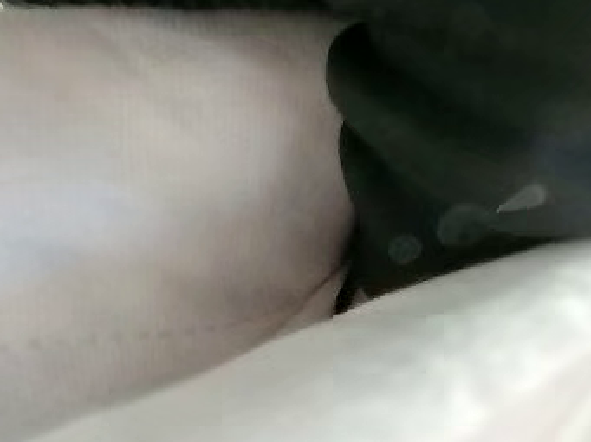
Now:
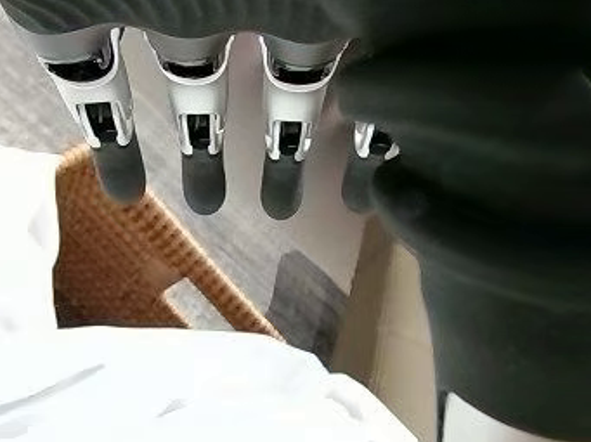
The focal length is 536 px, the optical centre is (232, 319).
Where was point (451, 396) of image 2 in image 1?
moved
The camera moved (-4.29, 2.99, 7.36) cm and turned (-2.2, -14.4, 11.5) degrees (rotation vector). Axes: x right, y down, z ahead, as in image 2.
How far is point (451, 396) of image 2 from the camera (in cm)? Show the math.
Same point in image 1: it moved, so can't triangulate
Depth by eye ≈ 6.5 cm
